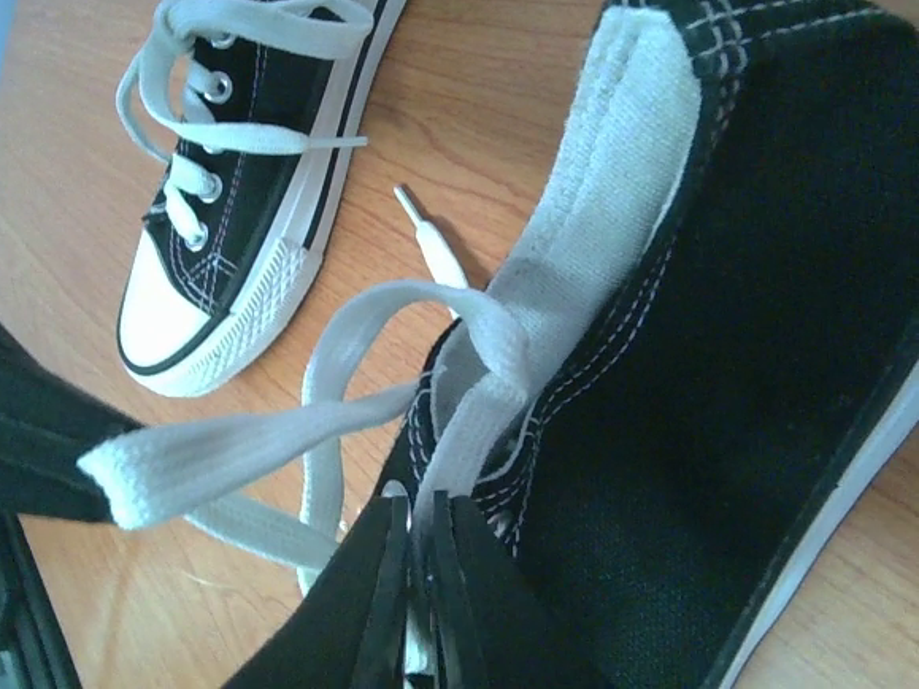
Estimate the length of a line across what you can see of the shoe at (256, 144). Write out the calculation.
Actual size ≈ 8.7 cm
Edges: (117, 96), (345, 176)
Size in pixels = √((345 − 117)² + (176 − 96)²) = 242 px
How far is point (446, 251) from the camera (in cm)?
18.3
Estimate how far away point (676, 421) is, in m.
0.105
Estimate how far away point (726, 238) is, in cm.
9.7
